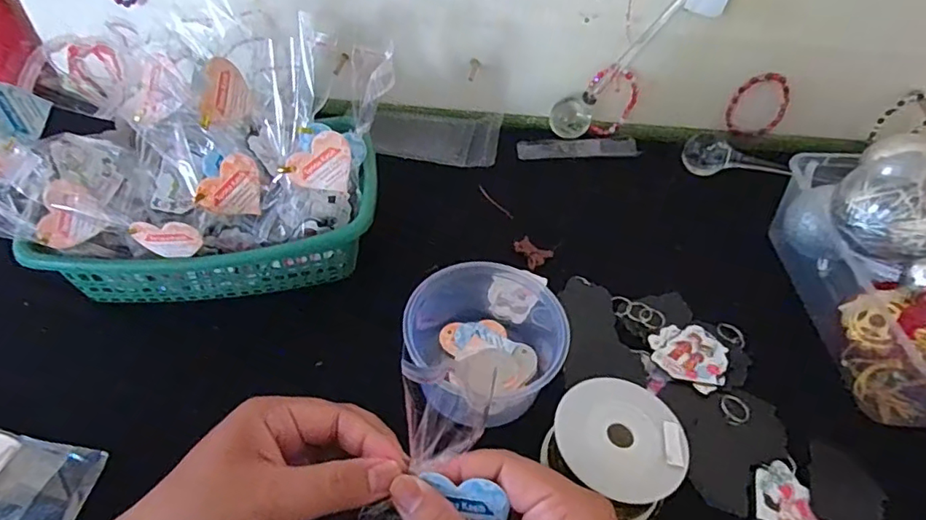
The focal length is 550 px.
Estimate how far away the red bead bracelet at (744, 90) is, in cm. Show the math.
Edge pixels: (727, 104), (790, 104)
Real size ≈ 5.9 cm
Size in the image = 790 - 727 = 63 px
Distance = focal length × real size / size in the image = 550 × 5.9 / 63 = 51.5 cm
